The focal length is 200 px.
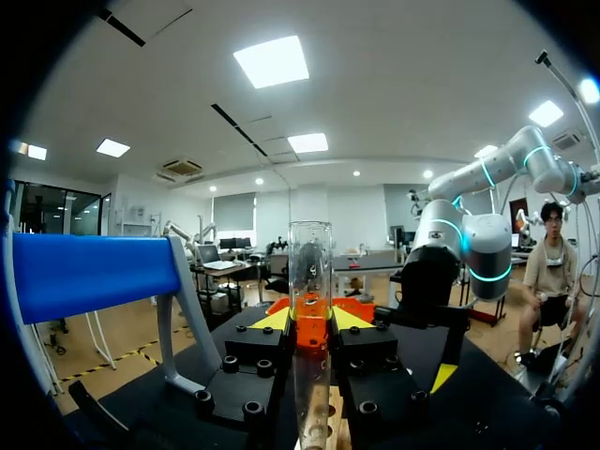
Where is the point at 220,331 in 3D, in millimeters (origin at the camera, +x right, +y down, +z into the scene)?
(-258, 280, 488)

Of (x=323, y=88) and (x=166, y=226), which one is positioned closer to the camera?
(x=323, y=88)

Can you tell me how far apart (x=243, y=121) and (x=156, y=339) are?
9.385 feet

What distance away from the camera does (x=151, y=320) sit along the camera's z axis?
71.65 inches

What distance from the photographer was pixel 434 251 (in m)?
0.212

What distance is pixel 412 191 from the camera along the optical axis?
2.128m

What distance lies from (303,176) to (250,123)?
7.618 ft

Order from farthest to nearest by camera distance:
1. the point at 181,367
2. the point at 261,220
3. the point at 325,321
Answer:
the point at 261,220, the point at 181,367, the point at 325,321

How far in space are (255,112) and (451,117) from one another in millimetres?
2667

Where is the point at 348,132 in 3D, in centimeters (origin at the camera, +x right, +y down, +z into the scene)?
(58.7, -156.6, 273.0)

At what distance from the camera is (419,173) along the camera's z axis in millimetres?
4122

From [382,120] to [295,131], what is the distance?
1.269 m

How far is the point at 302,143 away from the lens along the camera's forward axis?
3.003 meters

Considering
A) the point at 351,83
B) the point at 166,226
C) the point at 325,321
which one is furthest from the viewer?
the point at 166,226

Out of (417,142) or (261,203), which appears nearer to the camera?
(417,142)

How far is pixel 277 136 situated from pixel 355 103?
1323mm

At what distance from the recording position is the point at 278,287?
2.153 m

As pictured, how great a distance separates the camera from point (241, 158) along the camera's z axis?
11.455ft

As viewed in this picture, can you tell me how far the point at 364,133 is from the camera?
8.939 ft

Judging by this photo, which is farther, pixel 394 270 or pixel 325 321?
pixel 394 270

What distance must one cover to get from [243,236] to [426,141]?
5.112 meters

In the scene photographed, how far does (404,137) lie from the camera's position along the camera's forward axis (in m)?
2.701

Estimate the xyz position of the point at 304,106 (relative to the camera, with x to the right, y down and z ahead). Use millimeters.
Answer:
(-69, -1564, 2063)
